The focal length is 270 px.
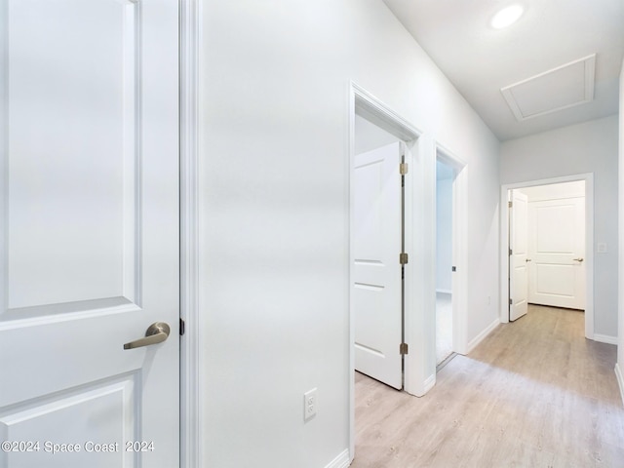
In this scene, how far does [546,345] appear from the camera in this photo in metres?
3.19

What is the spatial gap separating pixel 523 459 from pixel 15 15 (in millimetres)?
2712

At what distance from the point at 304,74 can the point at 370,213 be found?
54.5 inches

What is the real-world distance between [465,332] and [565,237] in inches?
147

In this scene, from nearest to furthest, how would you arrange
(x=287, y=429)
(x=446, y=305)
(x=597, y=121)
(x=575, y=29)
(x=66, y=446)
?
(x=66, y=446) < (x=287, y=429) < (x=575, y=29) < (x=597, y=121) < (x=446, y=305)

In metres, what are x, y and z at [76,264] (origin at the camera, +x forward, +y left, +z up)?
(0.71, 0.62, -0.08)

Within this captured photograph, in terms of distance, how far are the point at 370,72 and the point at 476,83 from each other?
1.73m

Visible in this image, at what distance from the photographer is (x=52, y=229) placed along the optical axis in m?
0.67

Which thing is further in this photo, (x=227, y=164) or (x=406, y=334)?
(x=406, y=334)

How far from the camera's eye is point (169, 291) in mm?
855

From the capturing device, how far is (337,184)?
4.70ft

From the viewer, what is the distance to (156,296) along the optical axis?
32.7 inches

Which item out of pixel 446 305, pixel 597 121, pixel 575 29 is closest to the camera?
pixel 575 29

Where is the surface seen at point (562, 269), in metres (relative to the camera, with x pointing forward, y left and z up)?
(5.00, -4.58, -0.65)

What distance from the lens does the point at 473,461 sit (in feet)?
4.93

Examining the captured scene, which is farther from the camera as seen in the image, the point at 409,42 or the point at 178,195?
the point at 409,42

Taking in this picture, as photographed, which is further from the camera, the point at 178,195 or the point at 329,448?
the point at 329,448

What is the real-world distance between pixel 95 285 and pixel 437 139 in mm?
2586

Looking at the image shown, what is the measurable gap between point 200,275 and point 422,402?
6.57 ft

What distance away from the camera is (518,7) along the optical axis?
5.94 ft

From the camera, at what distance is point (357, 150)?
2742 mm

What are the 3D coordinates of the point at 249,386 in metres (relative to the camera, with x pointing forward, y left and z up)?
(1.03, 0.24, -0.58)

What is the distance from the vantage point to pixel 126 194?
0.78m
